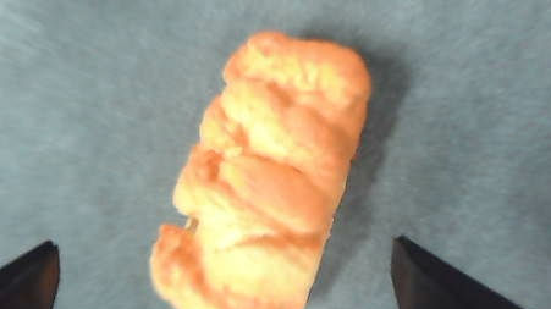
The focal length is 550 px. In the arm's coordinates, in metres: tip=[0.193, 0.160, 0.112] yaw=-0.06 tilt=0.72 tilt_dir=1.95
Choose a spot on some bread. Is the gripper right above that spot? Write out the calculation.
Bread: at (265, 182)
Spot straight below the gripper: (293, 264)
Gap right in the image ≈ -0.008 m
Gap up in the image ≈ 0.028 m
Image right, in the arm's axes = (cos(yaw), sin(yaw)) = (cos(-0.06), sin(-0.06)) = (0.998, -0.060)
Image up, in the arm's axes = (-sin(yaw), cos(yaw)) = (0.060, 0.998)
Move = gap right · image right + gap up · image up = -0.008 · (0.998, -0.060) + 0.028 · (0.060, 0.998) = (-0.006, 0.028) m
Target = tip + move = (0.193, 0.160) + (-0.006, 0.028) = (0.187, 0.188) m
Distance to move = √((-0.006)² + 0.028²) = 0.029 m
Lined up (within 0.02 m)? 0.029 ≥ 0.02, so no
